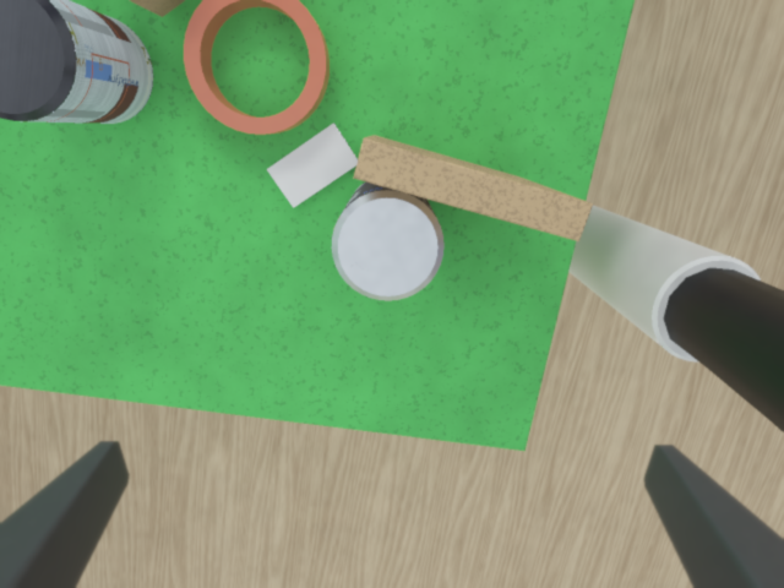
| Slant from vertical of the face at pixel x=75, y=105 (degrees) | 0 |
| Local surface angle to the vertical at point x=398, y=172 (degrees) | 90 |
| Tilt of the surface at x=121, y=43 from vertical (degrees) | 0 |
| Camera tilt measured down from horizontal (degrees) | 73 |
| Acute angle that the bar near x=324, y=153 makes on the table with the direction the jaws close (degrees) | 33 |
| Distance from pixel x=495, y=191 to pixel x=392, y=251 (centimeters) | 7.5 |
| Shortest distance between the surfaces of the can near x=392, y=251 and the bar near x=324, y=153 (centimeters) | 1.4 |
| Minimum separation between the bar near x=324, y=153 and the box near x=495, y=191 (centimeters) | 0.6 |
